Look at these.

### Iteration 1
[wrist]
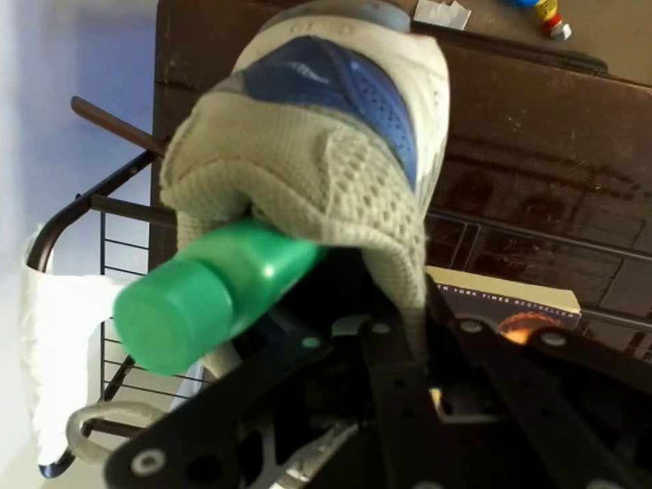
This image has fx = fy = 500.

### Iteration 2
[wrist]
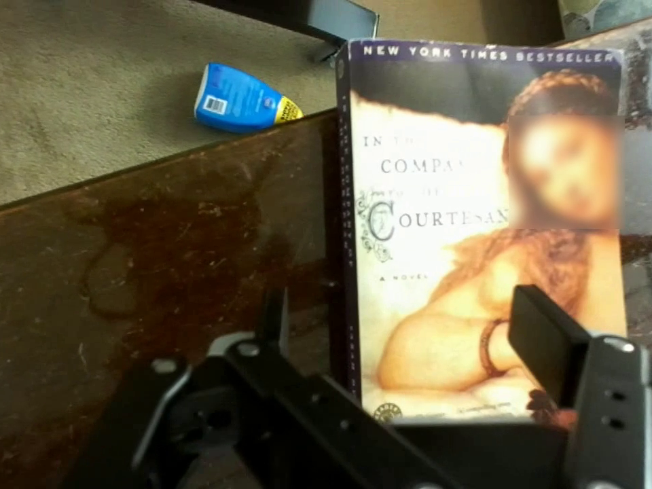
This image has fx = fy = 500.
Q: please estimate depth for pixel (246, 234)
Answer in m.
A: about 0.209 metres
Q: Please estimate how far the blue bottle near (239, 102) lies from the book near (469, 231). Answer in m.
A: about 0.737 metres
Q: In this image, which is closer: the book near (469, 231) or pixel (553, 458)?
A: pixel (553, 458)
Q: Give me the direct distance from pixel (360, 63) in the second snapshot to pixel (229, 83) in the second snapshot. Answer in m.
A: about 0.727 metres
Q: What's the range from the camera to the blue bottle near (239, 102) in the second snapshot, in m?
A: about 0.888 metres
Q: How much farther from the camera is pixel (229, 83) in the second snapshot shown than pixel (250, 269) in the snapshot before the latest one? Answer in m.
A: 0.767 metres
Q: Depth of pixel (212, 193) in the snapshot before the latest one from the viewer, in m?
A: about 0.120 metres
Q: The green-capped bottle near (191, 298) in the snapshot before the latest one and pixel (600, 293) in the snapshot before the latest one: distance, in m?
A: about 0.847 metres
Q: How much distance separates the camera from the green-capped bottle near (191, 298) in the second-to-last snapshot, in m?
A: about 0.104 metres
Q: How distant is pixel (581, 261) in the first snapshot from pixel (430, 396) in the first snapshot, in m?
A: about 0.784 metres
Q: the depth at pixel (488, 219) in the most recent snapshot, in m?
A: about 0.232 metres
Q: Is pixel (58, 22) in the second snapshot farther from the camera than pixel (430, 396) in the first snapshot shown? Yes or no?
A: yes
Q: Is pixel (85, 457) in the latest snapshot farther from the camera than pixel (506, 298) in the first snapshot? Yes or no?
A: no
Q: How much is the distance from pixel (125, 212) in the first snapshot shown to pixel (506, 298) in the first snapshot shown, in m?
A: about 0.343 metres
